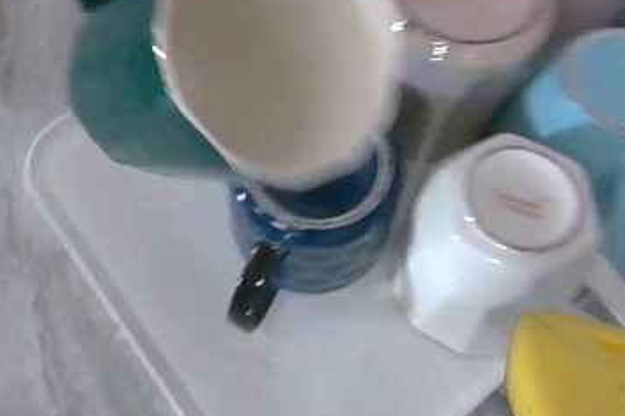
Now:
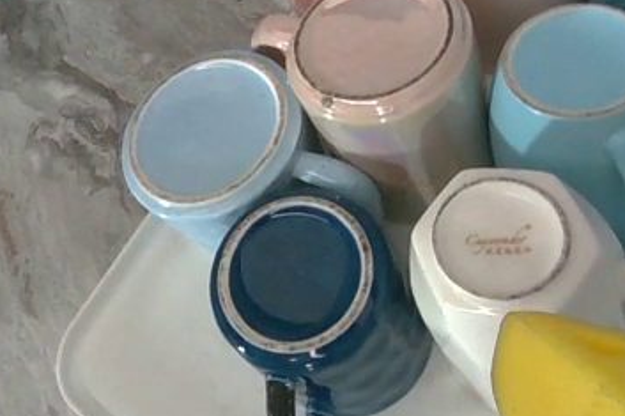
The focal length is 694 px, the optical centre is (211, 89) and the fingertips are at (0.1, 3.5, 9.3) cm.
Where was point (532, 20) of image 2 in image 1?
[602, 31]
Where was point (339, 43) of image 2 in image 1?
out of view
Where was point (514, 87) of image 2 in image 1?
[567, 82]
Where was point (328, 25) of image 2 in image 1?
out of view
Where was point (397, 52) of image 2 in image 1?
[481, 9]
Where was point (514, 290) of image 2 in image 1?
[520, 244]
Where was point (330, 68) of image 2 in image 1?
out of view
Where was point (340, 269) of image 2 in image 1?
[357, 171]
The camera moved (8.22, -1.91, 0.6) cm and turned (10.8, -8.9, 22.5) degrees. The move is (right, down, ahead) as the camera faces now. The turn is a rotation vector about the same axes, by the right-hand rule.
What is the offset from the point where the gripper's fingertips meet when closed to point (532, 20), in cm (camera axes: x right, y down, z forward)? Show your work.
In image 1: (602, 31)
Lens distortion: small
Corrected for the turn = (602, 31) rotated by (-10.8, 8.9, -22.5) degrees = (714, -20)
Disparity in x = 714 - 532 = 182 px
Pixels from centre = 714 - 211 = 503 px
Depth = (focal length * move right - pixels from centre * move ahead) / disparity = (694 * 8.22 - 503 * 0.6) / 182 = (5704.68 - 301.8) / 182 = 5402.88 / 182 = 29.7 cm
Right of the camera = (x - centre x) * depth / focal length = (532 - 211) * 29.7 / 694 = 13.7 cm
Down from the camera = (y - centre y) * depth / focal length = (20 - 89) * 29.7 / 694 = -3.0 cm
Offset = (right, down, depth) - fingertips = (13.7, -3.0, 29.7) - (0.1, 3.5, 9.3) = (13.6, -6.5, 20.4) cm
Between the fingers? no
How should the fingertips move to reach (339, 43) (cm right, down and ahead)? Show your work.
In image 1: out of view, so can't triangulate
Depth ≈ 31.6 cm
Right of the camera = (x - centre x) * depth / focal length = (339 - 211) * 31.6 / 694 = 5.8 cm
Down from the camera = (y - centre y) * depth / focal length = (43 - 89) * 31.6 / 694 = -2.1 cm
Offset = (right, down, depth) - fingertips = (5.8, -2.1, 31.6) - (0.1, 3.5, 9.3) = (5.7, -5.6, 22.3) cm
Between the fingers? no
